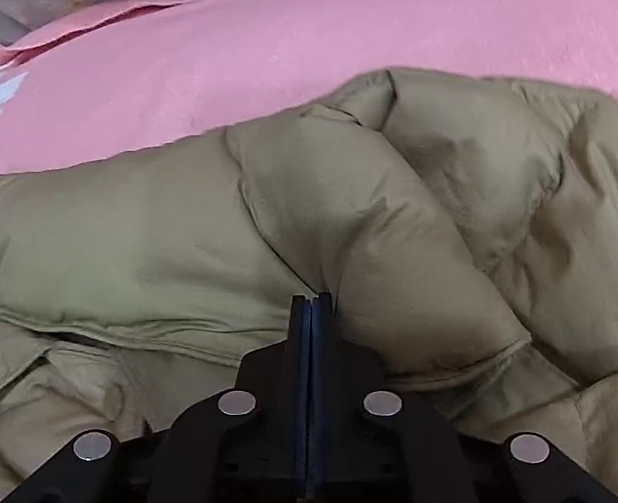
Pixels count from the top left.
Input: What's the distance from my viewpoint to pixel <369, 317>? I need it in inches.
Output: 3.9 in
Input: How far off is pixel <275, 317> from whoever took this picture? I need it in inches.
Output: 5.0 in
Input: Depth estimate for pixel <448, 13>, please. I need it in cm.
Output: 18.4 cm
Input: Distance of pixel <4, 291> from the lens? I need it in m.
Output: 0.159 m
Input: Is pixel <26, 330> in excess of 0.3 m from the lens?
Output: No
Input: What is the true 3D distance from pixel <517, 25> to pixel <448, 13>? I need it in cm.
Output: 3.4 cm
